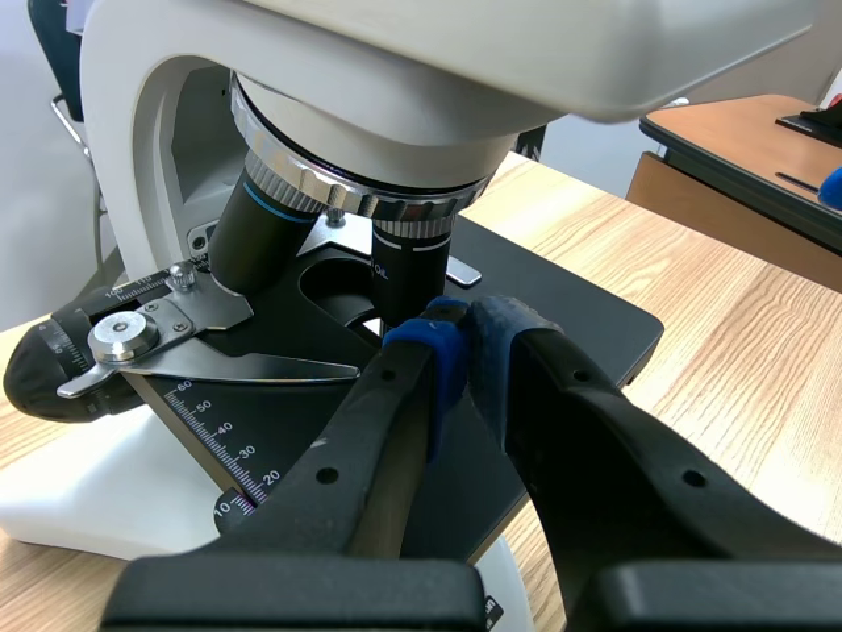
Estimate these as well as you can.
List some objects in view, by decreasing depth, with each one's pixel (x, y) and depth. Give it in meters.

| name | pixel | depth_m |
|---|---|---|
| black object | [62, 49] | 1.001 |
| brown wooden desk | [717, 177] | 0.846 |
| black object | [799, 213] | 0.747 |
| brown wooden desk | [746, 365] | 0.441 |
| black object | [55, 350] | 0.202 |
| black object | [319, 304] | 0.185 |
| black object | [407, 274] | 0.139 |
| black object | [255, 236] | 0.137 |
| blue object | [495, 321] | 0.118 |
| blue object | [450, 345] | 0.113 |
| white microscope | [257, 136] | 0.110 |

